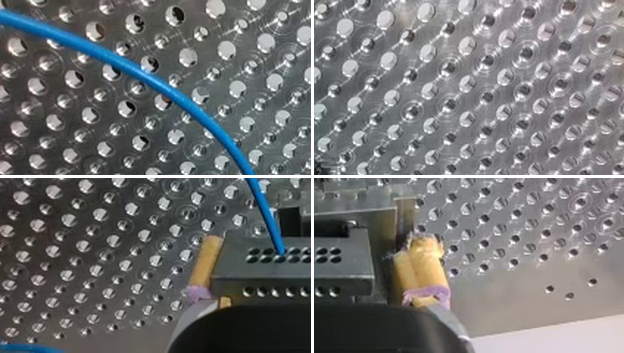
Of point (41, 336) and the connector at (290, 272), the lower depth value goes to the connector at (290, 272).
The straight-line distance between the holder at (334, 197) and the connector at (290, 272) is 3.1 cm.
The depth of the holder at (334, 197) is 13.3 cm.
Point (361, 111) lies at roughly 24.1 cm from the camera.
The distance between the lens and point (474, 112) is 24.4 cm.
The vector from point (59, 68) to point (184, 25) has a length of 6.8 cm.
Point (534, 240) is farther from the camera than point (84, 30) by 7.4 cm.
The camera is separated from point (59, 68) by 22.3 cm.
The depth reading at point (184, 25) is 21.6 cm.
